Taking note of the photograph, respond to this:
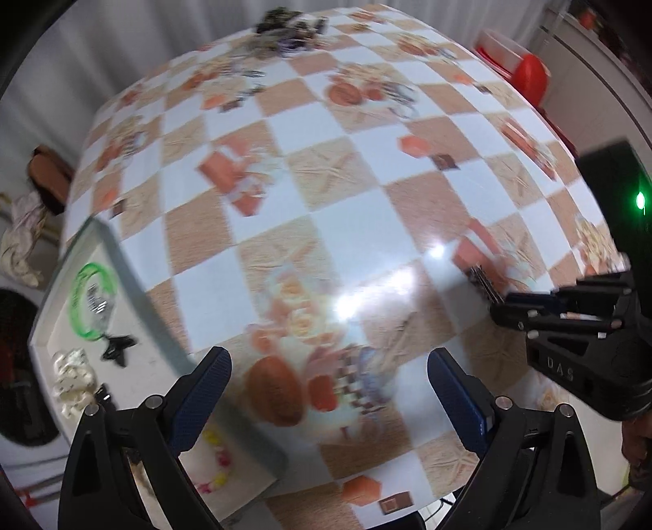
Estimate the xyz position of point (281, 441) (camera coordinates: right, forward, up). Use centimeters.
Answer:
(-3.4, 15.4, -11.9)

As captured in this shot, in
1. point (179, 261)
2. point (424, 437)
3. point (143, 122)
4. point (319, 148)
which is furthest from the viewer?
point (143, 122)

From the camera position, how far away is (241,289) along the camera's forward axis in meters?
0.18

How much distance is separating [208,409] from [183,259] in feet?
0.49

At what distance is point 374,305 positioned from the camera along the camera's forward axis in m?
0.18

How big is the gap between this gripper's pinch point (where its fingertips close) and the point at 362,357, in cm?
4.9

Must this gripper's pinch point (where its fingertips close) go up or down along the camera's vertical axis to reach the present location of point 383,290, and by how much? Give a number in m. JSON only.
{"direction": "up", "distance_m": 0.026}

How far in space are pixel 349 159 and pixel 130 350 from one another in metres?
0.26

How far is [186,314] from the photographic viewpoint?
17.7 centimetres

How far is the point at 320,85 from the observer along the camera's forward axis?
23.6cm

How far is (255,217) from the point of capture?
0.20m

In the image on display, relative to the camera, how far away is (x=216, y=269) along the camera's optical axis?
0.608ft

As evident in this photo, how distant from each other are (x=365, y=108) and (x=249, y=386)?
28.4cm

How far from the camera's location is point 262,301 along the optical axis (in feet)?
0.59

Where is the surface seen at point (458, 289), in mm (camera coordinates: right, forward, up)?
(101, 177, -8)

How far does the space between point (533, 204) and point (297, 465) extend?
330 millimetres

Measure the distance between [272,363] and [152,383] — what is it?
111 mm

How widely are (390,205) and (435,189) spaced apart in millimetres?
47

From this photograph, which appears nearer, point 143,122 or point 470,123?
point 470,123

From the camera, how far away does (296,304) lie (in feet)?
0.58

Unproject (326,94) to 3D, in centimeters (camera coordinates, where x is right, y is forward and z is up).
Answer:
(-0.3, 23.1, 20.9)

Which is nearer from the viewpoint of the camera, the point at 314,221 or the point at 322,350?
the point at 322,350

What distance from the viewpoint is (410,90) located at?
0.764 ft

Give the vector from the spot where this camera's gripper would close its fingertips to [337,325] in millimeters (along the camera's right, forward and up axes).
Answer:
(6, 43, 2)

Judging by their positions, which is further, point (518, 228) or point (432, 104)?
point (432, 104)

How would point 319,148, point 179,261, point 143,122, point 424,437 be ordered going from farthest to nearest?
point 143,122 > point 319,148 > point 179,261 > point 424,437

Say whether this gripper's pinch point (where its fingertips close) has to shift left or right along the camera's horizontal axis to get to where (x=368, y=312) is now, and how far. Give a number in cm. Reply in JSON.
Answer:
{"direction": "right", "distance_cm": 2.8}
